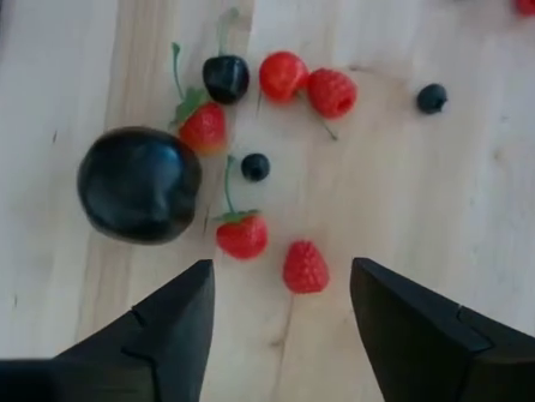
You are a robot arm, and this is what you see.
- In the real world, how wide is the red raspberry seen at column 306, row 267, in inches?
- ~0.9 inches.
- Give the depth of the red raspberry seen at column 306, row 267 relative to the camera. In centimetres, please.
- ~19.8 centimetres.
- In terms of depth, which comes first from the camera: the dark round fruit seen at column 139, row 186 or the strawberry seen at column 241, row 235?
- The dark round fruit.
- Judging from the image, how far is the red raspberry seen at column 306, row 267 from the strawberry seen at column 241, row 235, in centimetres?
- ~3.6 centimetres.
